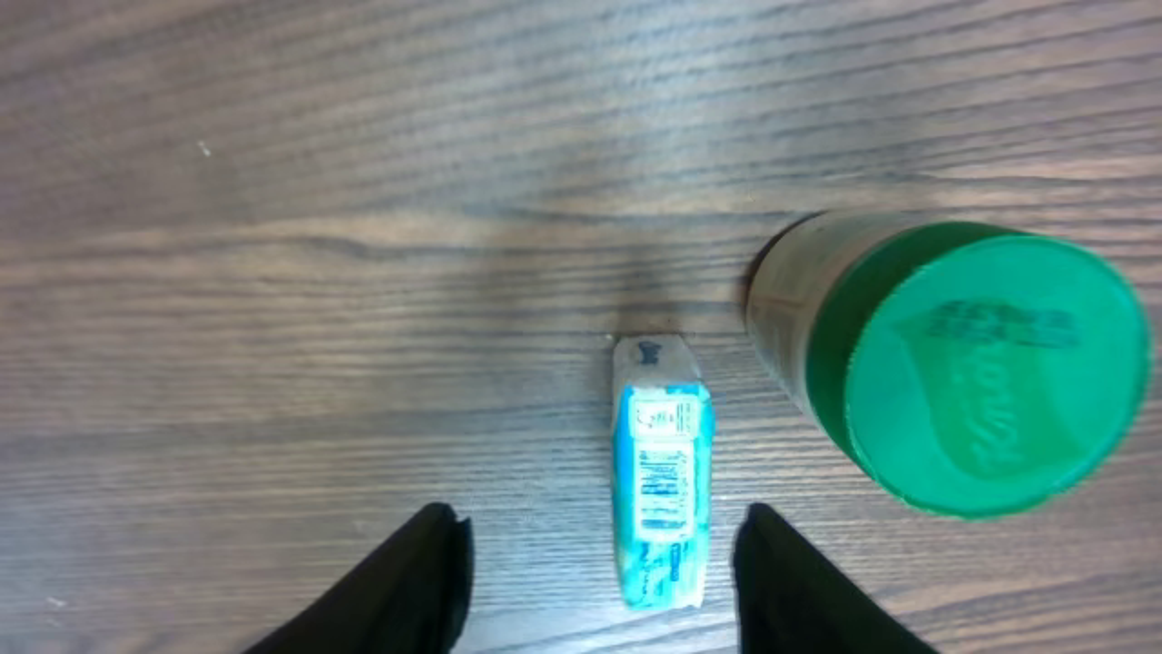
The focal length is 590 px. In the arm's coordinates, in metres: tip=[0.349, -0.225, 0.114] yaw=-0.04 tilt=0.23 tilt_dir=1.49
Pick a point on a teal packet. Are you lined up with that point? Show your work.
Teal packet: at (663, 415)
Where the gripper would land: (577, 345)
Error right in the picture ≈ 0.023 m
Error up in the picture ≈ -0.005 m
Picture right, in the arm's axes = (cos(yaw), sin(yaw)) = (cos(-0.04), sin(-0.04)) = (0.999, -0.040)
Picture up, in the arm's axes = (-sin(yaw), cos(yaw)) = (0.040, 0.999)
Move = error right × picture right + error up × picture up = 0.023 × (0.999, -0.040) + (-0.005) × (0.040, 0.999) = (0.023, -0.006) m
Target = tip + move = (0.349, -0.225) + (0.023, -0.006) = (0.372, -0.231) m
Length of the move = √(0.023² + (-0.006)²) = 0.024 m
Lined up (within 0.02 m)? 0.024 ≥ 0.02, so no
